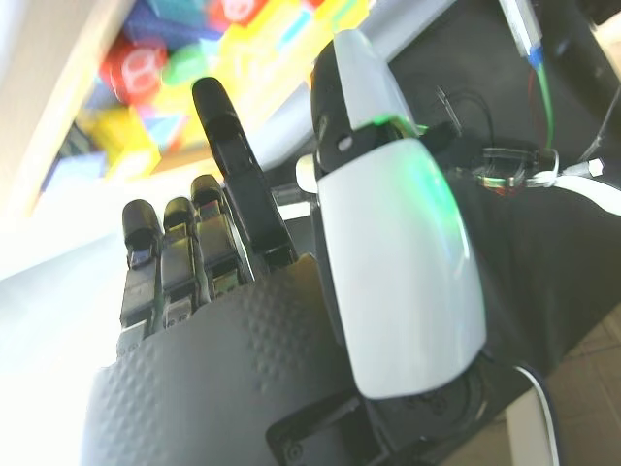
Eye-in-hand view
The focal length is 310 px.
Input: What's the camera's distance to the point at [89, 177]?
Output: It's 16.3 cm away.
